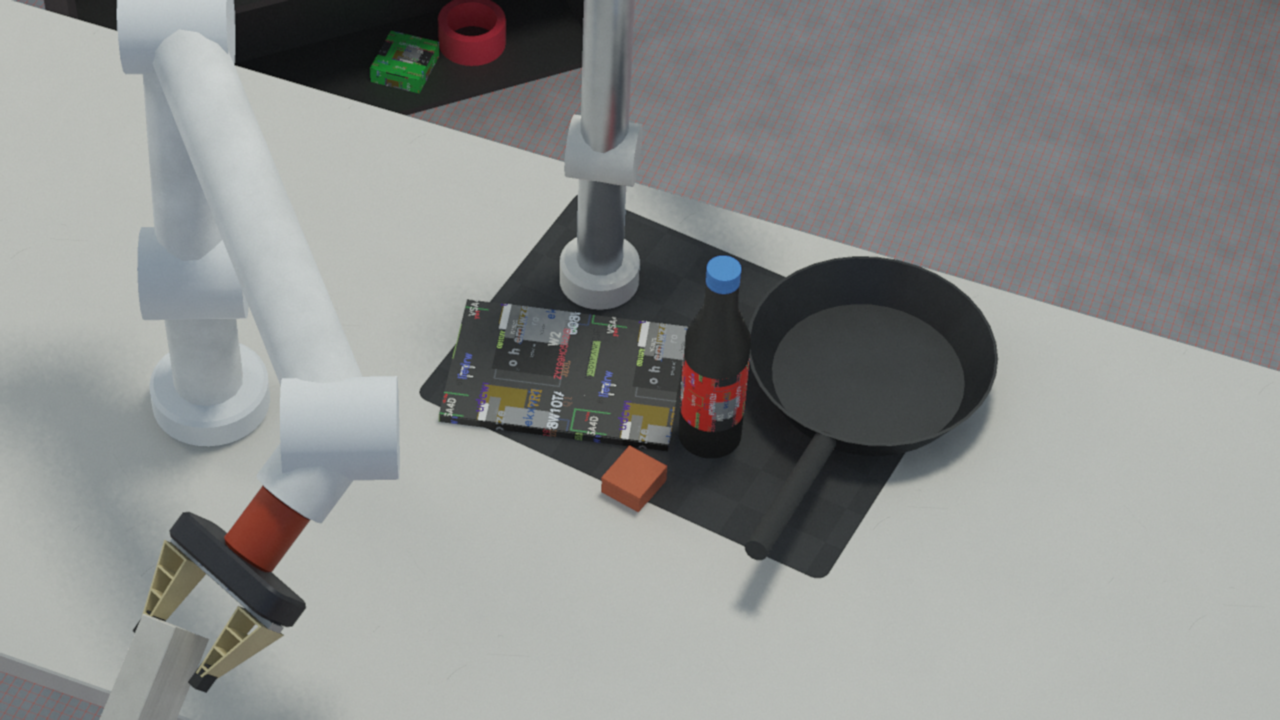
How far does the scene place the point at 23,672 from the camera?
2.374 metres

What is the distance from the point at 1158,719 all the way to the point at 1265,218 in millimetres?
1720

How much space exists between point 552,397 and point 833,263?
1.027ft

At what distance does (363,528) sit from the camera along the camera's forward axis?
2469 millimetres

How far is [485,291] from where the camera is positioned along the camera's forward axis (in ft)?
8.744

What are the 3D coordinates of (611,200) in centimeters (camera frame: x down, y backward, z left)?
(-15.1, -255.9, 2.7)

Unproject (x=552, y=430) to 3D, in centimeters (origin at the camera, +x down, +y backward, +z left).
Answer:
(6.6, -254.1, 8.2)

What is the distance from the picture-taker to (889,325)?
2.648 metres

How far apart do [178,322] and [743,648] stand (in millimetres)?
585

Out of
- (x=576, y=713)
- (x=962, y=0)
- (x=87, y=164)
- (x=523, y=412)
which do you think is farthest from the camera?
(x=962, y=0)

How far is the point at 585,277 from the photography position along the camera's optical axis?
2.634 meters

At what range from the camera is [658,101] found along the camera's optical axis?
4054 mm

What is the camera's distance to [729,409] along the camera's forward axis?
8.158 ft

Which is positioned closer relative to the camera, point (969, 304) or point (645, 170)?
point (969, 304)

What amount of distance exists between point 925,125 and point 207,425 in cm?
179.5

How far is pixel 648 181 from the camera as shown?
155.24 inches

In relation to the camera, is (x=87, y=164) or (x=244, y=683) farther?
(x=87, y=164)
